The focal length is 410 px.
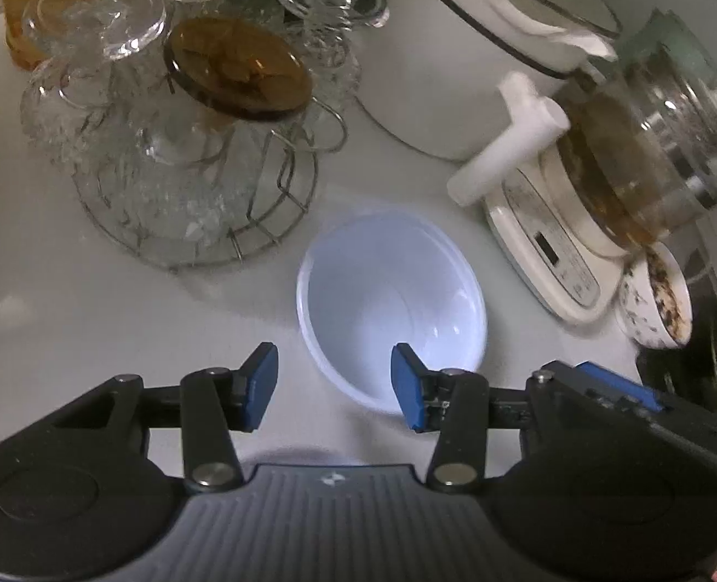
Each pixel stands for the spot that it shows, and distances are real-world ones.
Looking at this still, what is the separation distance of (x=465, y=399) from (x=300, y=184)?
0.725ft

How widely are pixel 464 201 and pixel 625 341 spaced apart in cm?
27.5

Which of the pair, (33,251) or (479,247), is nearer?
(33,251)

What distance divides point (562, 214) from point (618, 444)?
32.7cm

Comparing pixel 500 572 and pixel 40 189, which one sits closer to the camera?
pixel 500 572

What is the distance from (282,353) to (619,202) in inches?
11.79

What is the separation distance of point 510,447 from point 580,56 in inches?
11.46

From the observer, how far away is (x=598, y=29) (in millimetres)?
199

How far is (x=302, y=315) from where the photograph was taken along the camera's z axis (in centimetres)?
20.2

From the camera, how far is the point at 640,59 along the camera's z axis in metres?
0.248

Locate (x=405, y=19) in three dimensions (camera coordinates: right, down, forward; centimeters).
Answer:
(3.6, -19.0, 24.4)

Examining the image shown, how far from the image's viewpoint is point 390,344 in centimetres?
27.1

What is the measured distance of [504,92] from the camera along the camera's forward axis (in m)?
0.247

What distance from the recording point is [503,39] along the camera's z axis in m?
0.218

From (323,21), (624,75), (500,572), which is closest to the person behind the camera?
(500,572)

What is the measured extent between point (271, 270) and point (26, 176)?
182mm

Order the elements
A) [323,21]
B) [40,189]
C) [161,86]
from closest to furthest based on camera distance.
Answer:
1. [161,86]
2. [323,21]
3. [40,189]

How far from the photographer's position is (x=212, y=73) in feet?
0.391

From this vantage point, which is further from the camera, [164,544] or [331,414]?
[331,414]

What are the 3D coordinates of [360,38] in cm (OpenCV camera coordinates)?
(0.4, -20.3, 28.7)

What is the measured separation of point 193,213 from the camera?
0.172 m

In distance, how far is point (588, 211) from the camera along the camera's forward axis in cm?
32.1

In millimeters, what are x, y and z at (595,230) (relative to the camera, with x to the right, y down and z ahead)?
(216, -51, 327)
